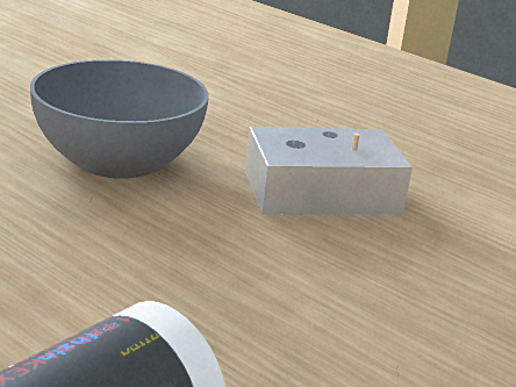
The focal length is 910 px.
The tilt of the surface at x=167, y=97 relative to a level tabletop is 70°.
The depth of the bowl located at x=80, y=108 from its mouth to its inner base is 5 cm.
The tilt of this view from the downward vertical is 64°.
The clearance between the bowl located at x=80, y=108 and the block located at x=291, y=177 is 3 cm.
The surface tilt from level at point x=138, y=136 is 82°.
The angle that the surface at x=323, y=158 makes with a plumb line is 90°.
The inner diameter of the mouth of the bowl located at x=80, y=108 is 11 cm.
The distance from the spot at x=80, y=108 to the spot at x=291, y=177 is 17 cm.
